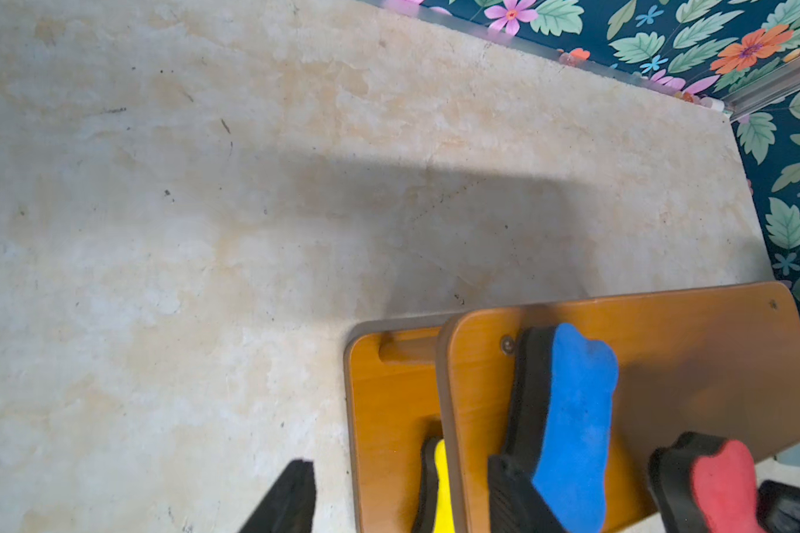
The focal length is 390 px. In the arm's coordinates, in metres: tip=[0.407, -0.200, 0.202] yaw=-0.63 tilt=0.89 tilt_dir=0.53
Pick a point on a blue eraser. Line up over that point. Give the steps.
Blue eraser: pixel (571, 417)
Going straight down, the gripper lands at: (281, 426)
Offset right in the image ≈ 0.080 m
Offset up in the image ≈ 0.010 m
Image right, in the arm's axes = (cos(yaw), sin(yaw)) = (cos(-0.63), sin(-0.63)) = (0.808, -0.589)
Image up, in the arm's axes = (-sin(yaw), cos(yaw)) = (0.589, 0.808)
Move = offset right * image right + offset up * image up = 0.080 * (0.808, -0.589) + 0.010 * (0.589, 0.808) = (0.071, -0.039) m
Target = tip + move = (0.407, -0.200) + (0.071, -0.039) = (0.478, -0.239) m
Distance to move = sqrt(0.071^2 + (-0.039)^2) = 0.081 m
Lined up before the move (within 0.02 m)? 0.081 >= 0.02, so no
